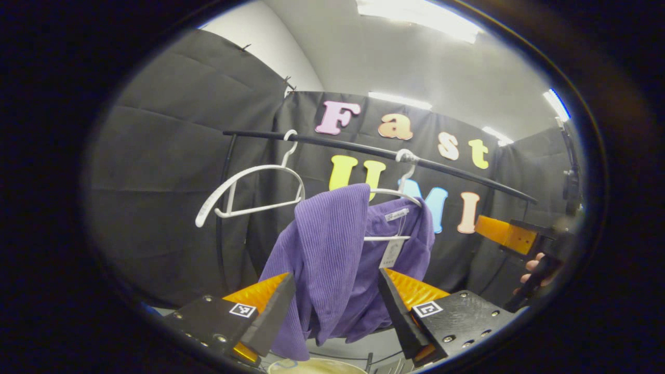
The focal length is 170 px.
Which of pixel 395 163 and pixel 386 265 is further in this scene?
pixel 395 163

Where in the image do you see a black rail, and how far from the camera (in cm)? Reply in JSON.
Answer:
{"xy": [416, 160], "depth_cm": 28.9}

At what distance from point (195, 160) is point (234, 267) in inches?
31.19

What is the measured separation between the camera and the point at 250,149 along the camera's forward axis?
96.6 cm

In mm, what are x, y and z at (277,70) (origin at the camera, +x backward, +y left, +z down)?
(-1153, 534, -1335)

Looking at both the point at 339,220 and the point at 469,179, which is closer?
the point at 339,220

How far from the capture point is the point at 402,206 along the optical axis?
13.00 inches

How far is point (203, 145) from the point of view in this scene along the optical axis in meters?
0.658

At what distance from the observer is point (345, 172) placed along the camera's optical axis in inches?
40.09

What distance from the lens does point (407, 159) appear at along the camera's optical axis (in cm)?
28.9

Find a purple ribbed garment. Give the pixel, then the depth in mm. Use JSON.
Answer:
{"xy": [333, 250], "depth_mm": 194}

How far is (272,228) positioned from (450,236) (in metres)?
1.136

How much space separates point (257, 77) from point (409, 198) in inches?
49.47

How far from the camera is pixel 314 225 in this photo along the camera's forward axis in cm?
18.0

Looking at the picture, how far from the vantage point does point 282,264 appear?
17.4cm

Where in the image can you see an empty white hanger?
[250,192]

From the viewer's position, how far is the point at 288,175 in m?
1.036

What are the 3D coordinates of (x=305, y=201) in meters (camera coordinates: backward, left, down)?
(-0.185, 0.029, 0.014)

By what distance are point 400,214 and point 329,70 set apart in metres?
2.808

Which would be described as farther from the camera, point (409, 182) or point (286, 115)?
point (286, 115)
